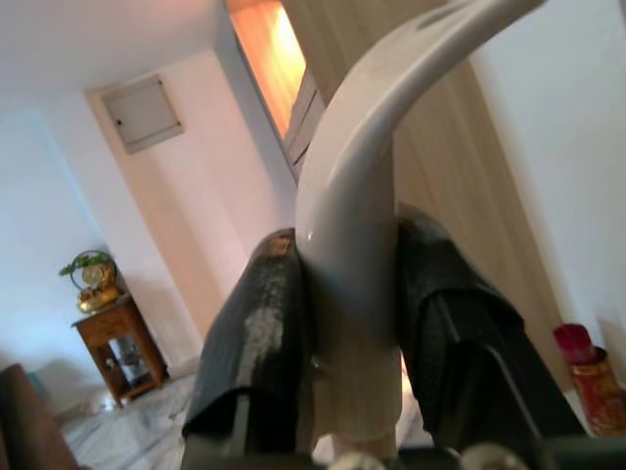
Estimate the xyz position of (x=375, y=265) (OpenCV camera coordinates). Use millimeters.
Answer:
(11, 6, 73)

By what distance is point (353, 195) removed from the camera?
0.066m

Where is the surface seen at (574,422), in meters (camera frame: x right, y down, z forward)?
(0.051, 0.037, 0.077)

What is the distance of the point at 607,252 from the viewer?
925 millimetres

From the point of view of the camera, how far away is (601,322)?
41.08 inches

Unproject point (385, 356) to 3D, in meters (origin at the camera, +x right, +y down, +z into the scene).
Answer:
(0.015, 0.027, 0.084)

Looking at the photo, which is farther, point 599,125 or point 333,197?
point 599,125

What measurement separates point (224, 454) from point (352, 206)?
0.058m

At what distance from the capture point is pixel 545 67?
908 millimetres

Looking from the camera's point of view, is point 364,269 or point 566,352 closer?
point 364,269

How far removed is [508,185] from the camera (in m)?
1.132

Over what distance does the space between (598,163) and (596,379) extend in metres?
0.546

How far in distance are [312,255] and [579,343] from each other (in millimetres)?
1194

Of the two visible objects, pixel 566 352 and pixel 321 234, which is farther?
pixel 566 352

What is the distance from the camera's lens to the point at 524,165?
1.077 m

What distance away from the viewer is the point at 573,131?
89.8 cm

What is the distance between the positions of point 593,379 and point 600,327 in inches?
5.57

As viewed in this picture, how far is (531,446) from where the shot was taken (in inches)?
2.95

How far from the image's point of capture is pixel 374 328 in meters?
0.080

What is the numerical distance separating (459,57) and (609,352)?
1313 mm
